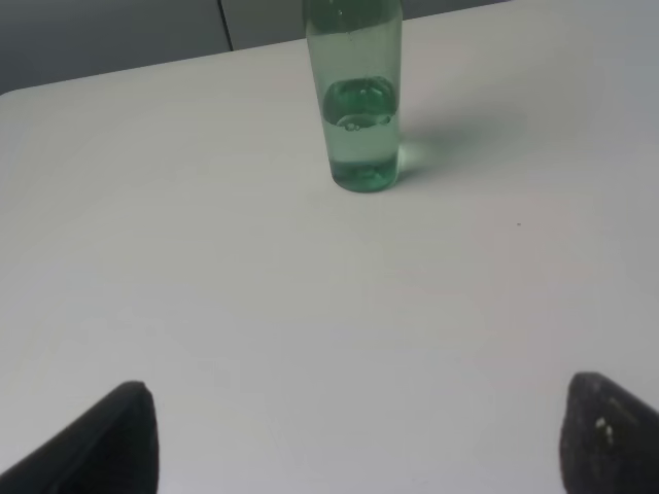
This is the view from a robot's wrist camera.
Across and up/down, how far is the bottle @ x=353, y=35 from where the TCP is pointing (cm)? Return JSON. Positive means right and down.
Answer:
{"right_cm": 1.0, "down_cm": -4.5}
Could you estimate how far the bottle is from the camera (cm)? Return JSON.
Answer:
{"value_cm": 39.8}
